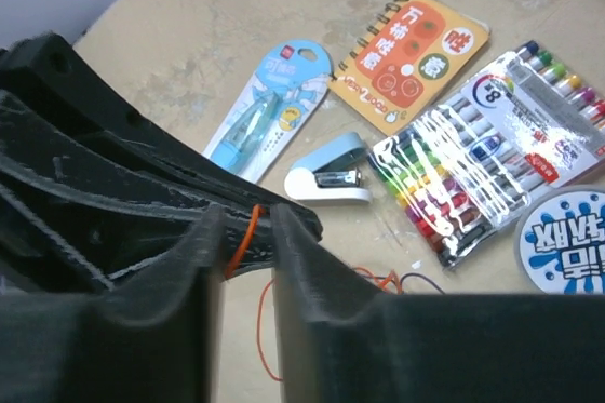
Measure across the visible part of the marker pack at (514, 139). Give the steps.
Actual span ≈ 14.2 cm
Endpoints: (406, 214), (590, 87)
Span in pixels = √((590 - 406)² + (214 - 87)²) = 224 px
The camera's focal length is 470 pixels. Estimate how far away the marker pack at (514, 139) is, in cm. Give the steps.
Depth = focal length × actual span / span in pixels = 470 × 14.2 / 224 = 29.8 cm
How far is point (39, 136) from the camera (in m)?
0.143
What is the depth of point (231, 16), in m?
0.490
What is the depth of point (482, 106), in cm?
32.3
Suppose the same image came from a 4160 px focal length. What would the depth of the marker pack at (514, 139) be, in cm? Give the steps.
Depth = focal length × actual span / span in pixels = 4160 × 14.2 / 224 = 263.7 cm
